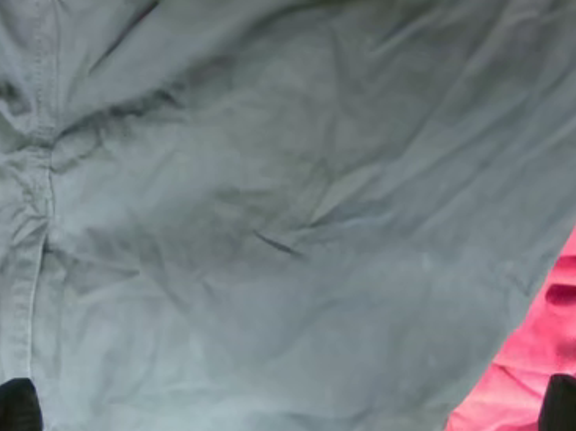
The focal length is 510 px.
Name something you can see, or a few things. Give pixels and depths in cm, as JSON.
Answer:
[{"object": "shorts", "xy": [258, 221], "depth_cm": 27.5}]

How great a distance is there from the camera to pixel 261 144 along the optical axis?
0.27m

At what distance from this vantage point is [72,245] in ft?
0.90

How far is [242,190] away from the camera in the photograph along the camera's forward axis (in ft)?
0.89

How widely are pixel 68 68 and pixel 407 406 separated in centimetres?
25.6

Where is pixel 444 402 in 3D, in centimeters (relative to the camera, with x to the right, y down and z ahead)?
(8.5, 10.2, 27.3)

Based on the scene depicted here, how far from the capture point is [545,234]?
260mm

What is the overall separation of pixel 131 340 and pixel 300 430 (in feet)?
0.35

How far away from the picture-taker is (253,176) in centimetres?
26.9

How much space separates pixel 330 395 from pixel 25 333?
0.17 m

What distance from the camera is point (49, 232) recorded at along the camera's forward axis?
0.907ft

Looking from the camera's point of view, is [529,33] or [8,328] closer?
[529,33]

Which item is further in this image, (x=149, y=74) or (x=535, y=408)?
(x=535, y=408)

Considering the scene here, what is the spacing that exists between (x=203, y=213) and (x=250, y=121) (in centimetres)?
5.5

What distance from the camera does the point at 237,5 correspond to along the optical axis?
0.26 metres

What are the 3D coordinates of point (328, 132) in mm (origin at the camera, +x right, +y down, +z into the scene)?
(21, -43, 266)

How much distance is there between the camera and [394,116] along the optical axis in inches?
10.39
